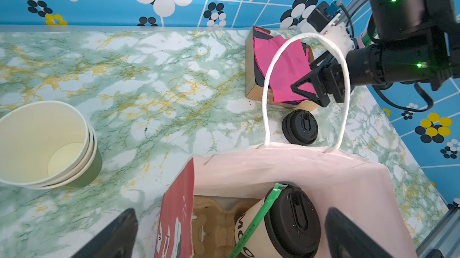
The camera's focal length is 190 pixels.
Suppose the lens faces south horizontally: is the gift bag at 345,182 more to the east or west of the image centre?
West

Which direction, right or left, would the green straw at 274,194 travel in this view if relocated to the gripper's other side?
Left

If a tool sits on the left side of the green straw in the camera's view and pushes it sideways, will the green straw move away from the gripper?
Yes

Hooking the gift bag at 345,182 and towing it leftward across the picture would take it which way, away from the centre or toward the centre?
Toward the centre

